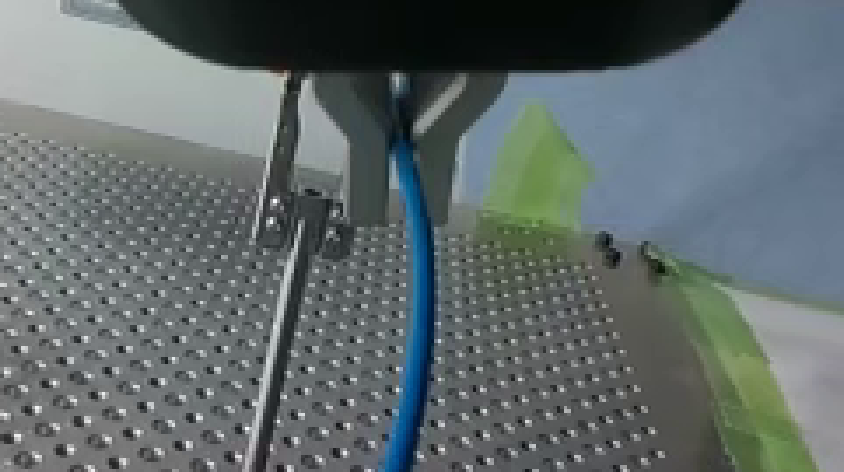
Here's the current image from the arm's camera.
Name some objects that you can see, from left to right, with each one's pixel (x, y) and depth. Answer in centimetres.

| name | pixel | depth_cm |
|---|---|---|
| metal post | [274, 211] | 33.8 |
| green tape | [541, 176] | 76.7 |

